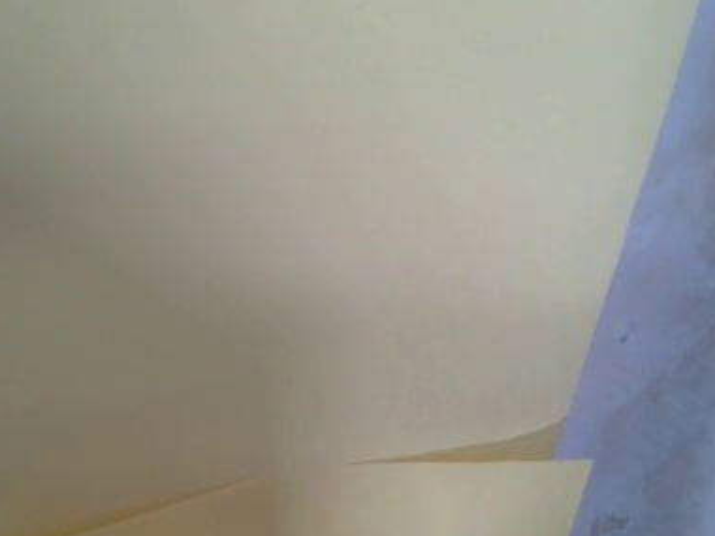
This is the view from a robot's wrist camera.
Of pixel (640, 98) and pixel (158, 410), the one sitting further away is pixel (640, 98).
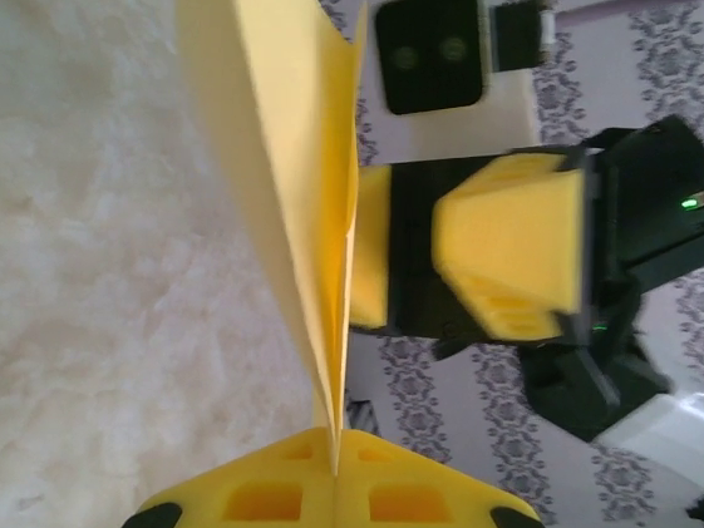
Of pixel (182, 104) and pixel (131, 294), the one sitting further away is pixel (182, 104).
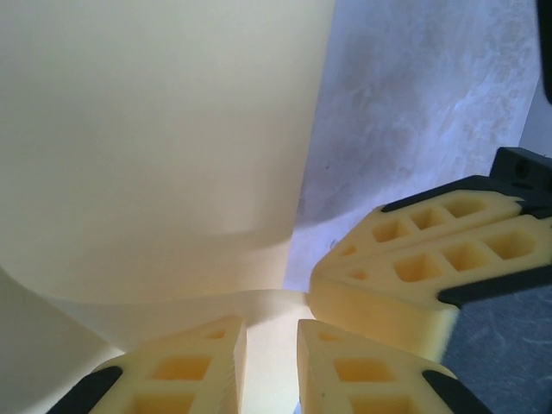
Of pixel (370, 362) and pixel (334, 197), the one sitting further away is pixel (334, 197).
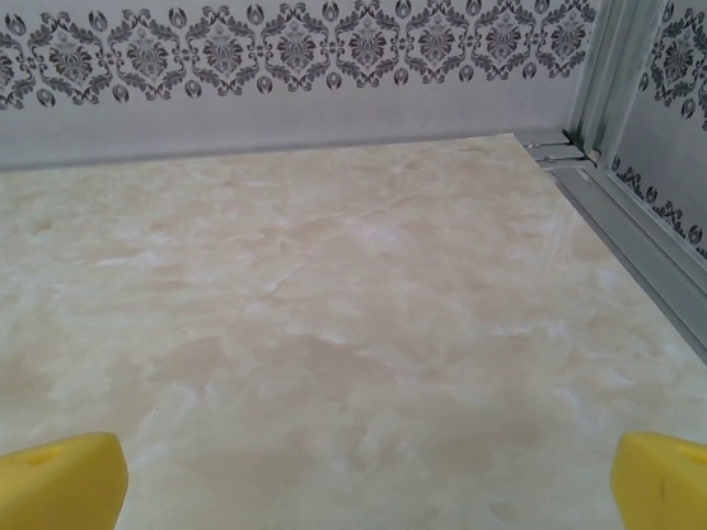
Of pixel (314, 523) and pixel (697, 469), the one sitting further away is pixel (314, 523).
